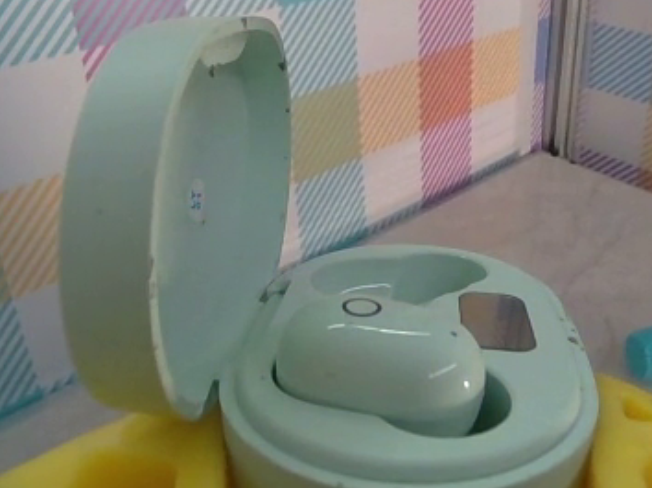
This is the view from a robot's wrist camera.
If a person has spotted the seated earbud @ (x=389, y=360), is looking rightward in the picture the right advice for finding the lid? no
If this photo were printed on thin paper and held up to a light, would the lid look to the right or left of the seated earbud @ (x=389, y=360) when seen from the front? left
For a person standing where the camera is and facing the same way, which hand, left or right, is nearer to the charging case @ (x=177, y=301)? left
